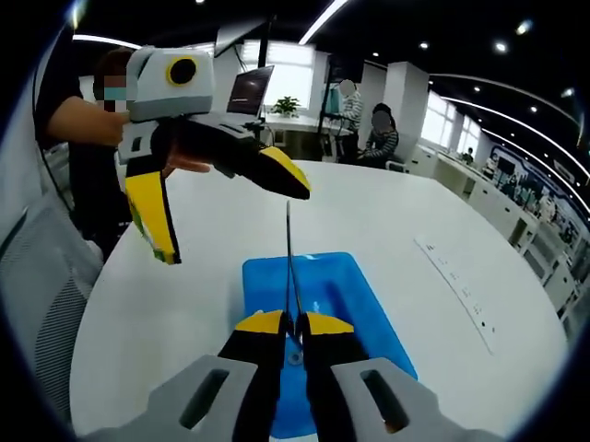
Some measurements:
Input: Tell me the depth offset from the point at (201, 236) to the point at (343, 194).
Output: ~193 mm
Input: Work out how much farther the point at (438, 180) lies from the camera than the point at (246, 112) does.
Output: ~1618 mm
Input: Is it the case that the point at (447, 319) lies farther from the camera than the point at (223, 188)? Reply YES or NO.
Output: NO
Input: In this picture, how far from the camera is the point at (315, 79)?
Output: ~3296 mm
